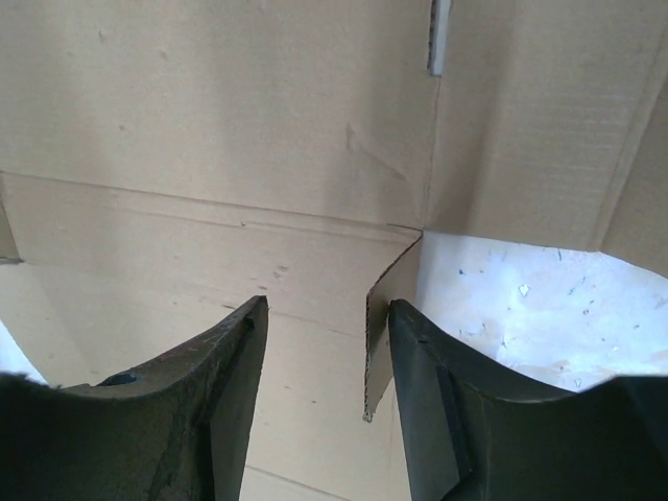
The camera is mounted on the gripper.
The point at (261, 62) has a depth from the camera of 15.7 cm.
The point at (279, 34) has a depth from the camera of 14.9 cm.
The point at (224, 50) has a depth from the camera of 15.9 cm.
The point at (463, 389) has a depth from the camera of 6.9 cm.
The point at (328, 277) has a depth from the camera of 20.0 cm.
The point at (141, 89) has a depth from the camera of 18.0 cm.
